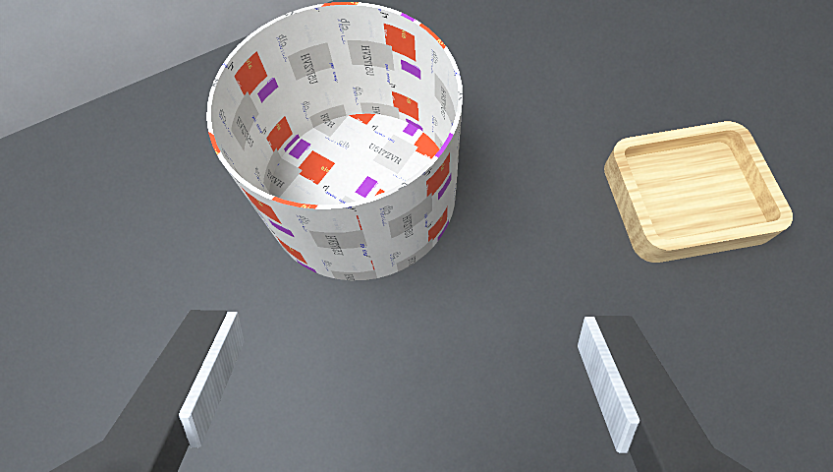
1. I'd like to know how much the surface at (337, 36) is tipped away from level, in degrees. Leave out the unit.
90
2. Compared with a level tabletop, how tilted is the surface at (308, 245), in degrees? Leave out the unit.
90
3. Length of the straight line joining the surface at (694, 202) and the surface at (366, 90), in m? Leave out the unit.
0.204
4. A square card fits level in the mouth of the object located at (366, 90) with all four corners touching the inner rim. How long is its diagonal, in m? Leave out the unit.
0.112
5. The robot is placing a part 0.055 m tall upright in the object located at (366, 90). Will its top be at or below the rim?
Yes
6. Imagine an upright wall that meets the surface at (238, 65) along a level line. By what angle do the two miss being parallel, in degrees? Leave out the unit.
0
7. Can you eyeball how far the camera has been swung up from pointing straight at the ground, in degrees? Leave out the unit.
24
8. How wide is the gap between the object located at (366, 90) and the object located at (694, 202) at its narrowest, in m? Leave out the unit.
0.092
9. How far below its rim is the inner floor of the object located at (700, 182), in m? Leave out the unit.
0.012
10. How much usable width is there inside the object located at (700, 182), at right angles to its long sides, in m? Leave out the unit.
0.060
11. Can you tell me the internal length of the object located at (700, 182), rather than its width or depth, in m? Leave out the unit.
0.070
